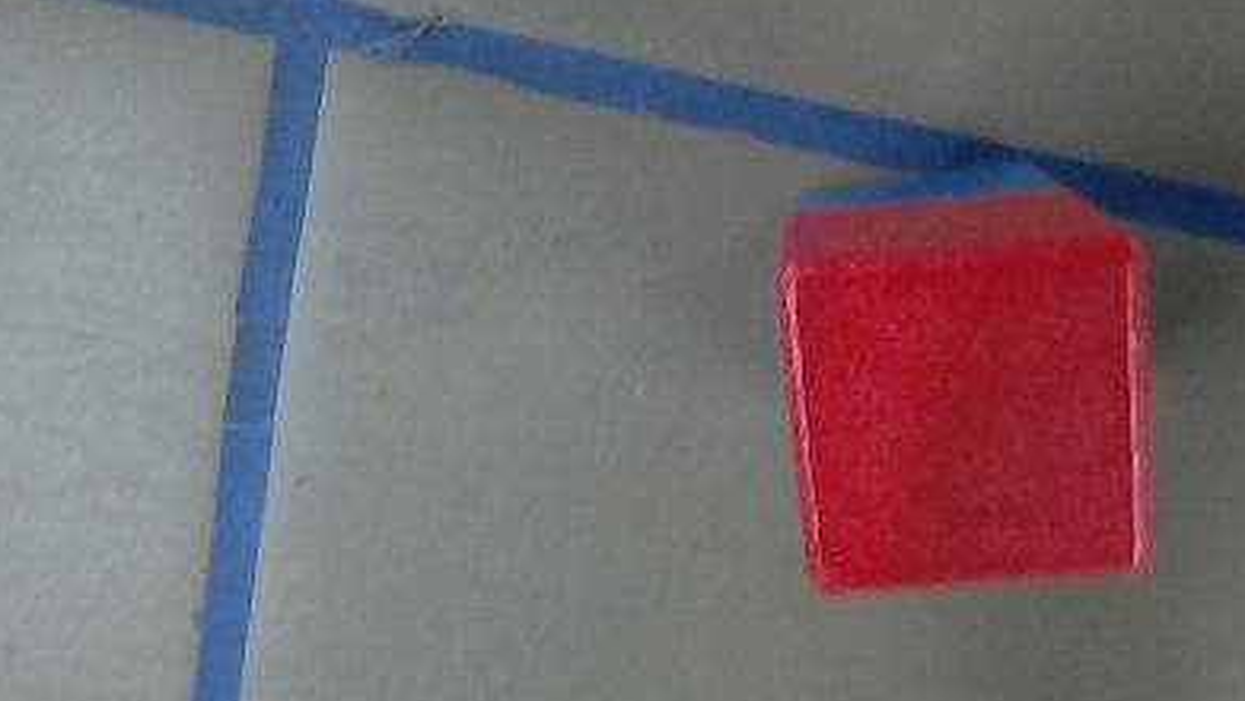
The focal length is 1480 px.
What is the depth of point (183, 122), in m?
0.288
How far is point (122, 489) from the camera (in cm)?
30.8
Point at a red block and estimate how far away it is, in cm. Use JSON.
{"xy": [966, 406], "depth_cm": 20.1}
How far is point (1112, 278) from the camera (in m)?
0.197
